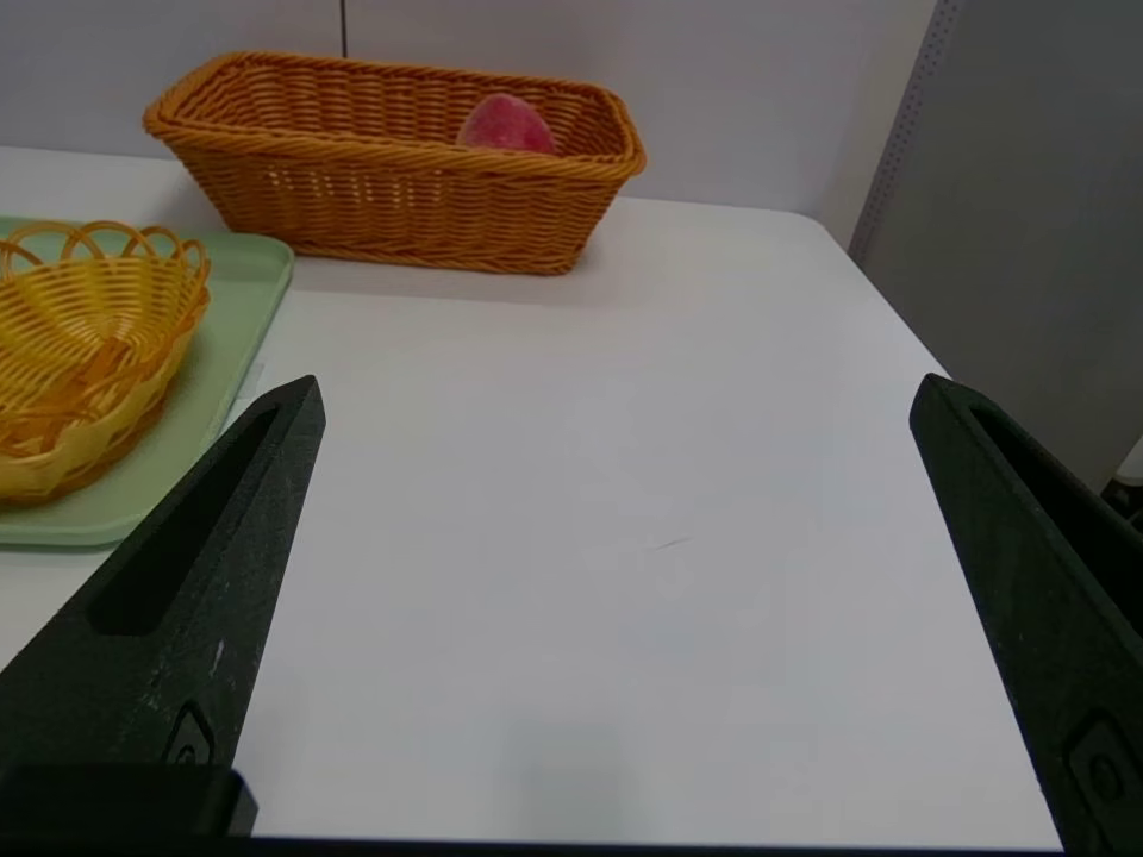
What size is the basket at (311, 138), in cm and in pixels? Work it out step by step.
Real size ≈ 25.5 cm
Opposite edges: (163, 141), (622, 185)
Apparent size = √((622 - 163)² + (185 - 141)²) = 461 px
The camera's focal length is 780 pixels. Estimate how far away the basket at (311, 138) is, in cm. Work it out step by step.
Depth = focal length · real size / apparent size = 780 · 25.5 / 461 = 43.1 cm
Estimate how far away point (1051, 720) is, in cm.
8.1
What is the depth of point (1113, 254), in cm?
72.6
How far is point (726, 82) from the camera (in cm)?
60.1
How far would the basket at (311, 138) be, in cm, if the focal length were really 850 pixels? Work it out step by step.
Depth = focal length · real size / apparent size = 850 · 25.5 / 461 = 47.0 cm
